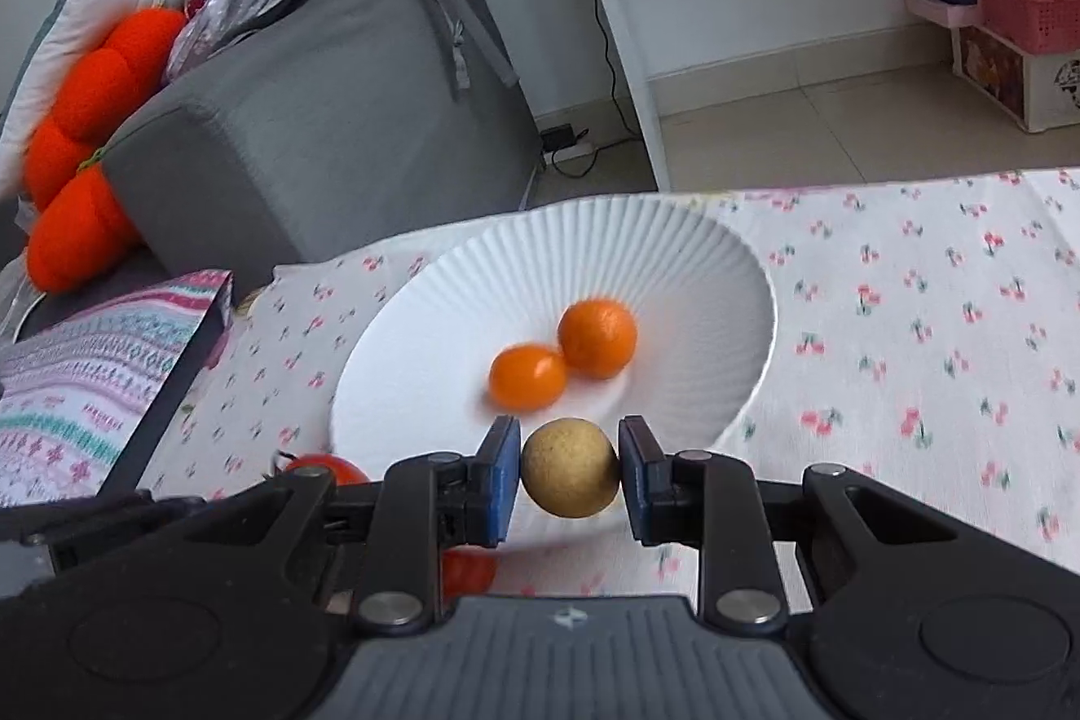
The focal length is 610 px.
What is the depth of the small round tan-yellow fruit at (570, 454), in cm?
14.5
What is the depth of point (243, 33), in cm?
55.7
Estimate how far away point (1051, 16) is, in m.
0.667
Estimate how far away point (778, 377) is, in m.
0.260
